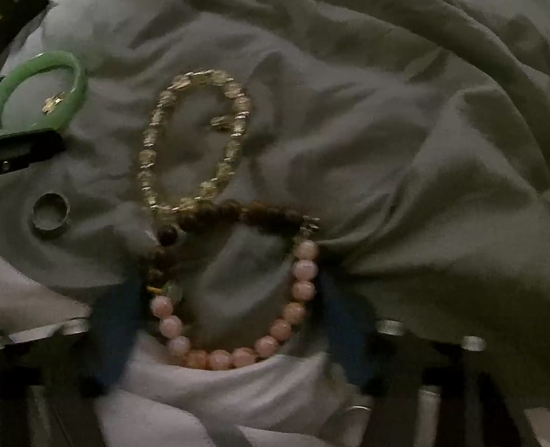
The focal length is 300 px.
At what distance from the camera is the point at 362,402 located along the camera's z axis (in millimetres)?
86

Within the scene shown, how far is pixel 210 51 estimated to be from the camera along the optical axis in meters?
0.137

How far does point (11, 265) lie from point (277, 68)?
0.156 m

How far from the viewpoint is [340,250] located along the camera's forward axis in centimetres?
10.8

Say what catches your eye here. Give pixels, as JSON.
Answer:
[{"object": "silver ring", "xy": [51, 214]}, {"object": "pink bead bracelet", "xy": [282, 318]}, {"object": "bangle", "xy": [36, 68]}, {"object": "clear crystal bead bracelet", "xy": [155, 142]}, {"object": "brown bead bracelet", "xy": [233, 213]}]

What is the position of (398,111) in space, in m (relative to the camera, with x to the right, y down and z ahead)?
(0.059, -0.050, 0.126)

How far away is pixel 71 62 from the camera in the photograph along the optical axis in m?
0.138

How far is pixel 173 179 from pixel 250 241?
4.3 cm

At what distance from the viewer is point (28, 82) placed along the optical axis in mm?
134

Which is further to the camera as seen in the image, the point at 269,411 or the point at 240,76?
the point at 240,76

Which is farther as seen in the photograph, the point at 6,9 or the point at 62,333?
the point at 6,9

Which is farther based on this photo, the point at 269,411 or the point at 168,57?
the point at 168,57

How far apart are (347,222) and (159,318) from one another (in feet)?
0.247

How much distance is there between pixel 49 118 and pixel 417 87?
7.94 inches

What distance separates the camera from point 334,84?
0.432 ft

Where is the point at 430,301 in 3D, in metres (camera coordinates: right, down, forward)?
(0.056, 0.028, 0.095)

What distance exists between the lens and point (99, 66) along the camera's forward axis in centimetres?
13.9

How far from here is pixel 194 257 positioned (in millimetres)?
108
